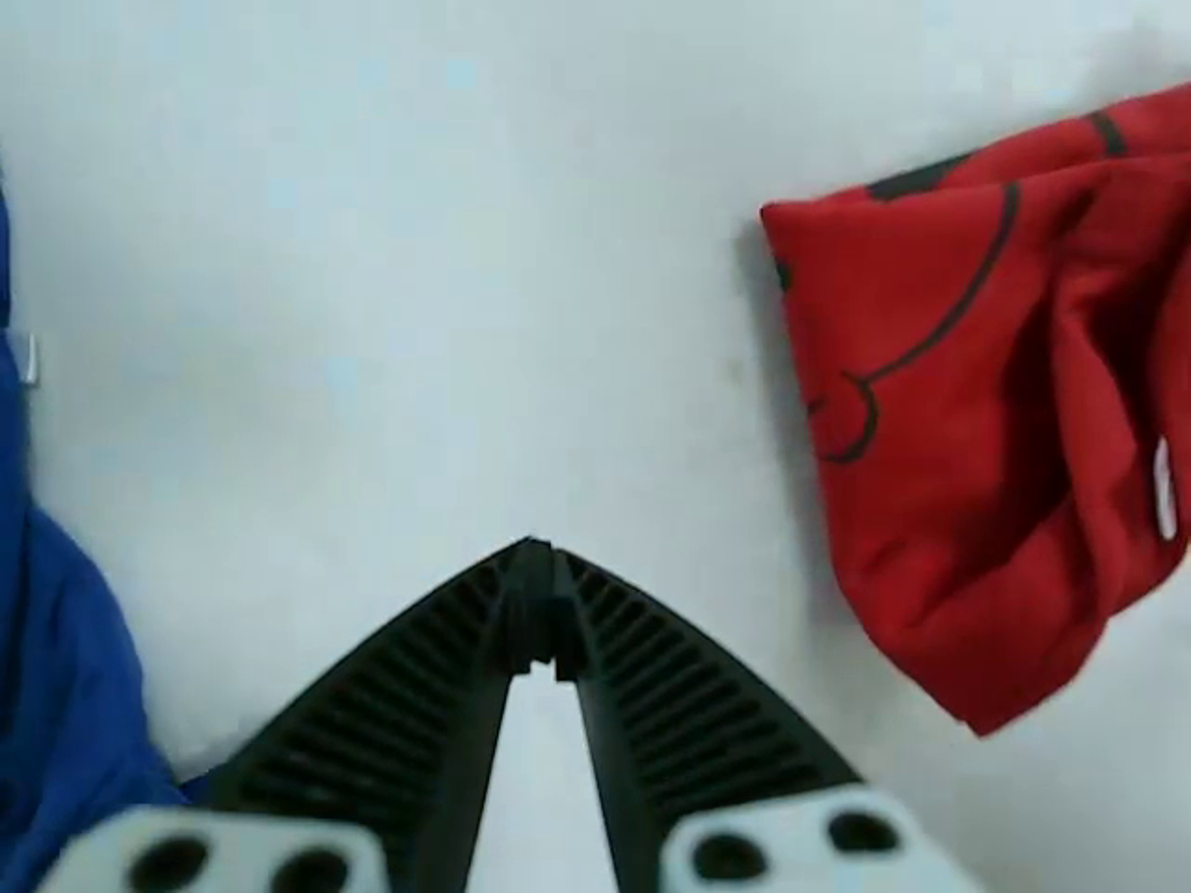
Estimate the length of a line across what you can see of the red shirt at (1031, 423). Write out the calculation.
True span: about 12.1 cm
Edges: (975, 151), (1081, 665)
Span in pixels = sqrt((1081 - 975)^2 + (665 - 151)^2) = 525 px
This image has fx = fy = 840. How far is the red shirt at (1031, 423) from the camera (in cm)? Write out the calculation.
Distance = focal length * true span / span in pixels = 840 * 12.1 / 525 = 19.4 cm
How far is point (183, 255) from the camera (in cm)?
20.7
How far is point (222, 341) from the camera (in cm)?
21.1
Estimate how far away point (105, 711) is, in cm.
21.8
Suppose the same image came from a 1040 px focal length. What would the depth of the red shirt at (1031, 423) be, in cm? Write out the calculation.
Distance = focal length * true span / span in pixels = 1040 * 12.1 / 525 = 24.0 cm
